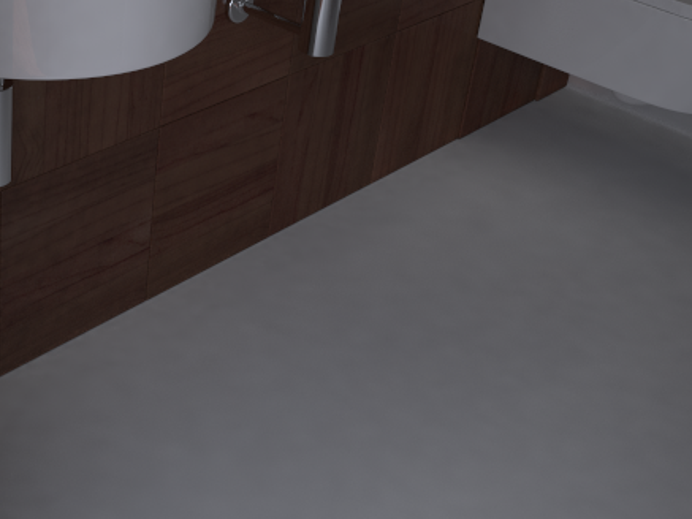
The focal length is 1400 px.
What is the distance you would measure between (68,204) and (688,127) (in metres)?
1.63

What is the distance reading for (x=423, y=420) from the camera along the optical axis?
2.13m

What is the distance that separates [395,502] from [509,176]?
1.08 m

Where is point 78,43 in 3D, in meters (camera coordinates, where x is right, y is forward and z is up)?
(-0.25, 1.32, 0.20)

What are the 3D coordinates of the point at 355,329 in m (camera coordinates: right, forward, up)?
(0.02, 2.31, -0.12)

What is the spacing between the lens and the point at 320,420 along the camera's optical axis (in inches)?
82.2

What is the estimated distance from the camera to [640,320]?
246 centimetres

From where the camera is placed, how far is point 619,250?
2668 millimetres

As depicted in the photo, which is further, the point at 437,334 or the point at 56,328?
the point at 437,334

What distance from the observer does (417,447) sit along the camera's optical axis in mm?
2067

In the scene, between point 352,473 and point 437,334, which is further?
point 437,334

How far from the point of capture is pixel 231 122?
7.47ft

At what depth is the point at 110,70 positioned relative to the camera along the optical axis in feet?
4.43

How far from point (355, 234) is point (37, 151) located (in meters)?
0.80

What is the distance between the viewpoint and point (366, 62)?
8.35 feet

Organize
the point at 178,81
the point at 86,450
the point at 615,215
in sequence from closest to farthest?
the point at 86,450 → the point at 178,81 → the point at 615,215

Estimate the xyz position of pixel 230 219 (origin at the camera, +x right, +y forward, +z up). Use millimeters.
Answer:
(-198, 2393, 69)

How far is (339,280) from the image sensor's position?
7.98 feet

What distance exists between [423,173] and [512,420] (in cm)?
79

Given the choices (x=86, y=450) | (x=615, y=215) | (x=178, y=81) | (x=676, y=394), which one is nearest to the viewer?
(x=86, y=450)

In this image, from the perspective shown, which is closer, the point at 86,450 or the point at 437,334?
the point at 86,450

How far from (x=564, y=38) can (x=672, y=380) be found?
76 centimetres

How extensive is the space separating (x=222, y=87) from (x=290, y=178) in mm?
323
